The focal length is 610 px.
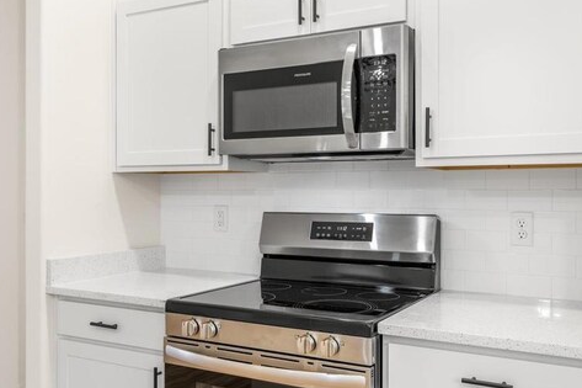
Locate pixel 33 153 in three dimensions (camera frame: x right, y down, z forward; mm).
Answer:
(-1005, -159, 2456)

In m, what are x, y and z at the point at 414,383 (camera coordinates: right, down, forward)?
(0.34, 0.52, 1.68)

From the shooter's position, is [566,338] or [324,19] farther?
[324,19]

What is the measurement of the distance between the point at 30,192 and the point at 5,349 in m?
1.42

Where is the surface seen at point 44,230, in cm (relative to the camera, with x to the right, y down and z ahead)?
(-96, 14, 245)

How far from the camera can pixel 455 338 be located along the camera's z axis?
161 centimetres

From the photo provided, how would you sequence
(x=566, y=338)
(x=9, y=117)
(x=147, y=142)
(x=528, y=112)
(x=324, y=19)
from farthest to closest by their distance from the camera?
(x=9, y=117), (x=147, y=142), (x=324, y=19), (x=528, y=112), (x=566, y=338)

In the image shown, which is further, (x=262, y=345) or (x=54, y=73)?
(x=54, y=73)

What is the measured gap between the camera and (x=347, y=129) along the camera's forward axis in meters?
2.05

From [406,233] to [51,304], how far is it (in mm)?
1429

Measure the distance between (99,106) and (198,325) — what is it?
46.0 inches

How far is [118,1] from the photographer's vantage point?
271 centimetres

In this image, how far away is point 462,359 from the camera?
1617 mm

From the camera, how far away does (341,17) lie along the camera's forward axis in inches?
84.4

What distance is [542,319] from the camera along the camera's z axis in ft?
5.76

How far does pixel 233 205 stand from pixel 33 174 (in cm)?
81

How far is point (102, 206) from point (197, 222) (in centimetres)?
43

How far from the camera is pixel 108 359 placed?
230 cm

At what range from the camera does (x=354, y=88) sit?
2052mm

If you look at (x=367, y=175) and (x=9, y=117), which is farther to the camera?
(x=9, y=117)

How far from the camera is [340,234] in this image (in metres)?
2.37

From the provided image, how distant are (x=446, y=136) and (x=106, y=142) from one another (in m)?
1.51

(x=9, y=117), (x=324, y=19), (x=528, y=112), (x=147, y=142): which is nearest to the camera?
(x=528, y=112)
